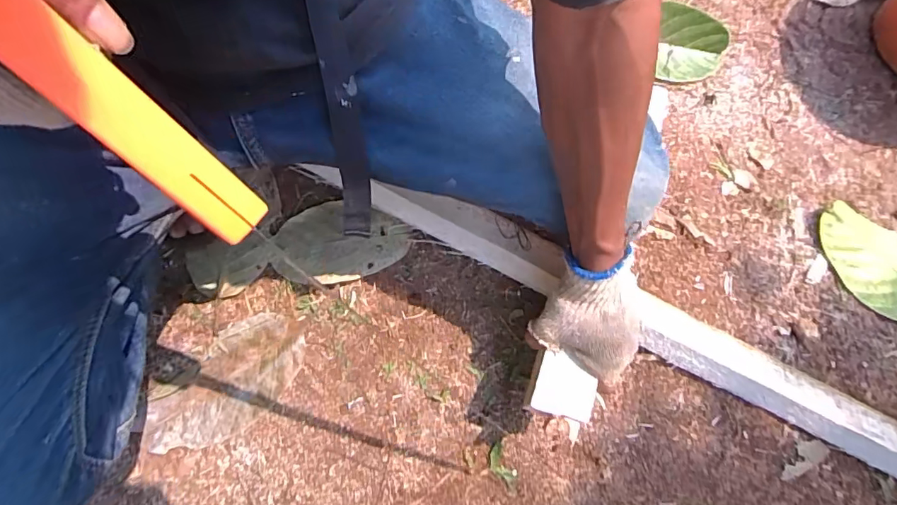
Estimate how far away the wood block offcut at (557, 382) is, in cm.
46.8
